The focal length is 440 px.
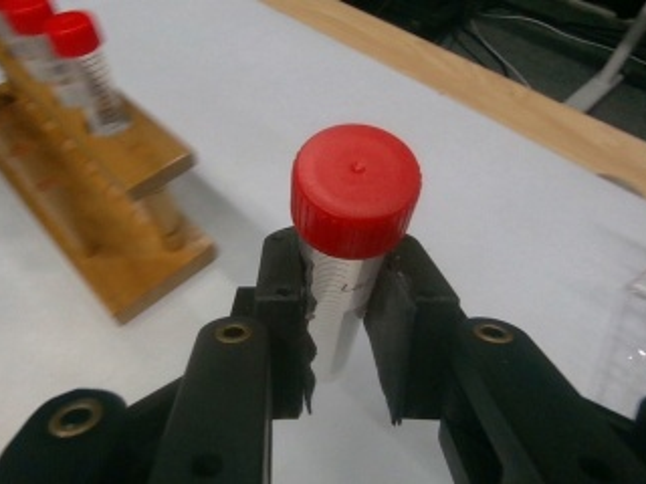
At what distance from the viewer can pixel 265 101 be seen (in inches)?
14.16

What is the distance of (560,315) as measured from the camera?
0.848 feet

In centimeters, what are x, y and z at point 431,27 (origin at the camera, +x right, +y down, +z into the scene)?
(38.1, -76.5, 158.1)

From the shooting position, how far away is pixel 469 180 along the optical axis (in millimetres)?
319

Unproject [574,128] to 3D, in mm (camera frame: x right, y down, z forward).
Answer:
(218, -100, 396)

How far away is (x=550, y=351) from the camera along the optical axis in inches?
9.61

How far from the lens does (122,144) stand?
19.6 centimetres

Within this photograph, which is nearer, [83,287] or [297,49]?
[83,287]

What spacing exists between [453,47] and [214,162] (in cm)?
154.4

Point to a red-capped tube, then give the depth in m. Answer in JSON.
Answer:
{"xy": [350, 236], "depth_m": 0.069}

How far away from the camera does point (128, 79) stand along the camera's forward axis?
1.202ft

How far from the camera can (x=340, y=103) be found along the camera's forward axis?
36.3 cm

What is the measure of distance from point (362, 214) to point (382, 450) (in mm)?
176

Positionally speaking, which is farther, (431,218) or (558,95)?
(558,95)

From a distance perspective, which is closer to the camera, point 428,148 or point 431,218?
point 431,218

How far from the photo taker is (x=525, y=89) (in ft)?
1.40

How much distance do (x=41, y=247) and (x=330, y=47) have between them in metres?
0.30

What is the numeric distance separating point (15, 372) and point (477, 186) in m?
0.30
